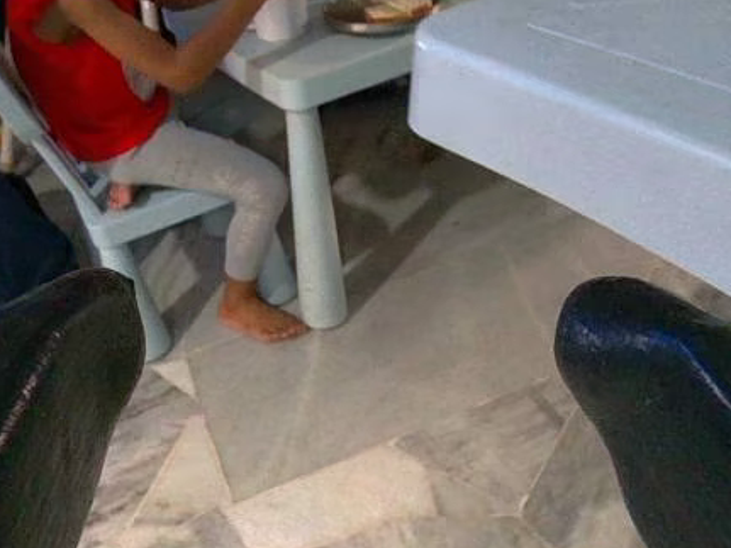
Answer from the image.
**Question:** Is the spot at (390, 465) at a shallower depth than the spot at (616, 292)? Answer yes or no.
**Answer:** no

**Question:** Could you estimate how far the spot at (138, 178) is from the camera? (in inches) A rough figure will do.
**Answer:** 40 inches

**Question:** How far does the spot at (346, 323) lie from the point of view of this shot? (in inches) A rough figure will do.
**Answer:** 47 inches

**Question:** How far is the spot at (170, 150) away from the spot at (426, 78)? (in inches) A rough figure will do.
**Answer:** 31 inches

